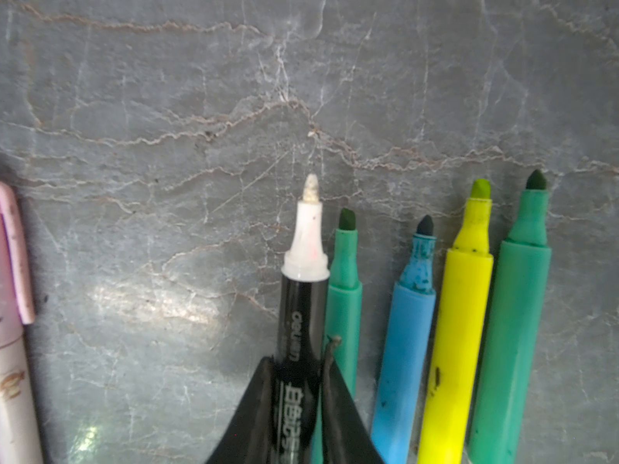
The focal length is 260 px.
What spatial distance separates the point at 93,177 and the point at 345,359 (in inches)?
4.36

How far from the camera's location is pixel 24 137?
0.09 m

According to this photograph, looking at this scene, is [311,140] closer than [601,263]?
Yes

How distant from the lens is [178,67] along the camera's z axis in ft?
0.29

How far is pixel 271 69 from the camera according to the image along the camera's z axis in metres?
0.09

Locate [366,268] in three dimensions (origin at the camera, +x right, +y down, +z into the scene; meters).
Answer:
(0.023, 0.014, 0.109)

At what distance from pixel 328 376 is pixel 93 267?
9.3 cm

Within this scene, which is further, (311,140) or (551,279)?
(551,279)

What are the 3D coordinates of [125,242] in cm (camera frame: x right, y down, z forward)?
(-6.9, 0.4, 9.6)

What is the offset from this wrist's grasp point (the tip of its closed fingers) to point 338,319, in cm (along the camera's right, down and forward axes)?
(1.6, -1.8, 0.0)

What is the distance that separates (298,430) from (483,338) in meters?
0.09

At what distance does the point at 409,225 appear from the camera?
10.8 cm

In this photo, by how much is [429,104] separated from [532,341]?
0.09 metres

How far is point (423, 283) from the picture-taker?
99mm

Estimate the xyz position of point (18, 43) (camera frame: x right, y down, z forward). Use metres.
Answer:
(-0.098, -0.059, 0.081)

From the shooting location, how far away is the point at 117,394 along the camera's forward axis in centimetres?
10.5

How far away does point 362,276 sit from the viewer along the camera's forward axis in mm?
109

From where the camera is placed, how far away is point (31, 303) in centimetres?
9.3

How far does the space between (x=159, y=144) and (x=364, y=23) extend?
3.30 inches

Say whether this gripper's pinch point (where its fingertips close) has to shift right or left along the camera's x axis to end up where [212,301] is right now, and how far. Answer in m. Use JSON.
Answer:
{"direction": "left", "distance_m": 0.032}

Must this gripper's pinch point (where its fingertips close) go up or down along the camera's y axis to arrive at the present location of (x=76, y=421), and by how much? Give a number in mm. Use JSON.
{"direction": "down", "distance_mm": 25}

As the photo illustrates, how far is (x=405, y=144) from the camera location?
10.2 cm

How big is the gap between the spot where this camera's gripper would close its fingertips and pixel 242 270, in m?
0.04

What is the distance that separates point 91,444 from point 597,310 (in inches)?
8.83
